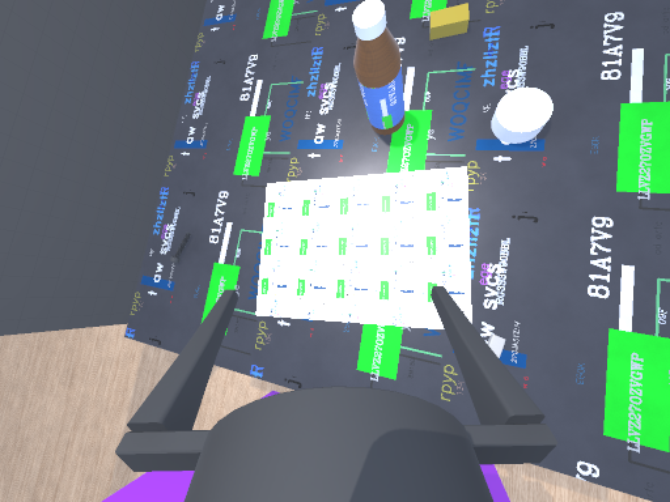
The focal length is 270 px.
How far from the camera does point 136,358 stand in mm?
1290

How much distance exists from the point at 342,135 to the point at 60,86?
1.571 feet

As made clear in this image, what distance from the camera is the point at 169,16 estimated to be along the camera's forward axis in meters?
0.615

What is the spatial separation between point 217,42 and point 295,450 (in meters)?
0.686

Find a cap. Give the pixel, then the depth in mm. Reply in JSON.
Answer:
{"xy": [521, 115], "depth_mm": 326}

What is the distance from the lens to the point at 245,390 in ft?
3.628

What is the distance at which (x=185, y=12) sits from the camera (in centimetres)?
65.0

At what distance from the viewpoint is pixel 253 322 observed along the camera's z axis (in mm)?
415

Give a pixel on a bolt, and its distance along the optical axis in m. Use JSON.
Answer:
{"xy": [179, 250], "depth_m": 0.464}

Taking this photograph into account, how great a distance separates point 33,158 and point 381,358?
24.27 inches

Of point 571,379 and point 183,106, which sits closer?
point 571,379

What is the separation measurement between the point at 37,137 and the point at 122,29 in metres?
0.274

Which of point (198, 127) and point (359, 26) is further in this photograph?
point (198, 127)

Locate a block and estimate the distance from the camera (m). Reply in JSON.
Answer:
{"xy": [449, 21], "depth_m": 0.377}

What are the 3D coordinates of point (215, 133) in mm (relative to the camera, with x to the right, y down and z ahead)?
(-216, -212, 495)

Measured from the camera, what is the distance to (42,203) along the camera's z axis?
17.83 inches

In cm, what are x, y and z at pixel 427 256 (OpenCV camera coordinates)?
(12.0, 0.8, 35.6)

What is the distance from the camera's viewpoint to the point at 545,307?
311mm

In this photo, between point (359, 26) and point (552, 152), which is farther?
point (552, 152)

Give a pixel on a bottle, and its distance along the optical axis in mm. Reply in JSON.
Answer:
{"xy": [378, 68], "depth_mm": 286}

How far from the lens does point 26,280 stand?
1.464ft
